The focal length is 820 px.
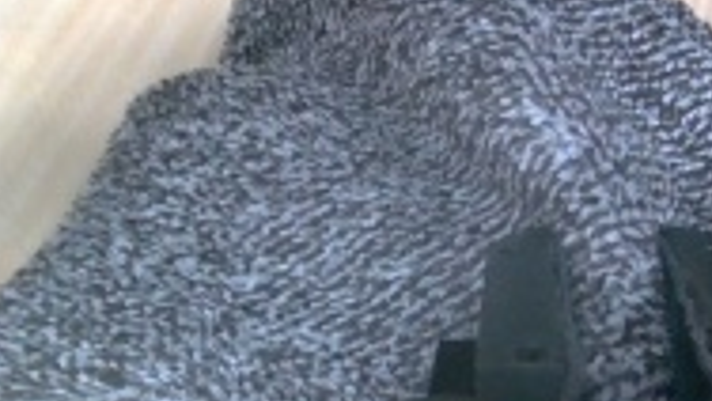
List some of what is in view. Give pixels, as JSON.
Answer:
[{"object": "grey knit cloth", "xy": [482, 172]}]

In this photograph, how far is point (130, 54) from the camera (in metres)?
0.200

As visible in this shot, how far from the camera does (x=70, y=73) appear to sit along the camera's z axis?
0.198m

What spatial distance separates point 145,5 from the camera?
0.210 meters

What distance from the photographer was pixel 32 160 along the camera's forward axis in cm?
18.5
